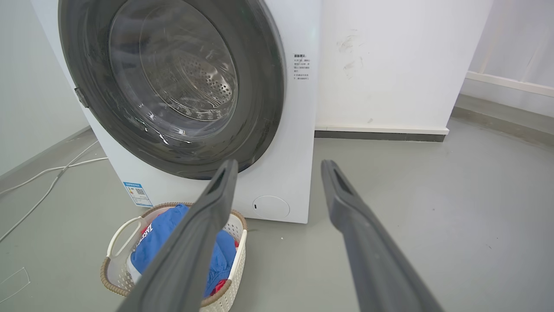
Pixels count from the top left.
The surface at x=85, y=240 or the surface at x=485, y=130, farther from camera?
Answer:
The surface at x=485, y=130.
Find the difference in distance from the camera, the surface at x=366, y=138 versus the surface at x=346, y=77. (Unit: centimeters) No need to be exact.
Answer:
16 cm.
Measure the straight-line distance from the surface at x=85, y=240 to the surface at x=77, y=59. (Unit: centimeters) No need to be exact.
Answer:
59 cm.
